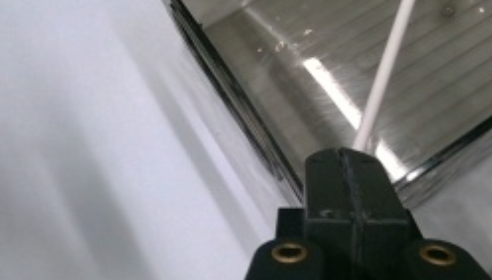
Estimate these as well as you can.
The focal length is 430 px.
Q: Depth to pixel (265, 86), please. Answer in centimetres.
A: I'd say 23.1cm.
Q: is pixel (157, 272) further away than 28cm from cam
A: Nope.
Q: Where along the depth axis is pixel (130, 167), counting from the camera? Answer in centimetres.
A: Somewhere near 22.7cm.
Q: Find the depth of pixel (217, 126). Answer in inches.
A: 8.9in, roughly.
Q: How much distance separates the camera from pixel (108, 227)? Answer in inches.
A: Pixel (108, 227) sits about 8.5in away.
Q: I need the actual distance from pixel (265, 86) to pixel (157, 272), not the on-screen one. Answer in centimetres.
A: Around 10.7cm, point to point.
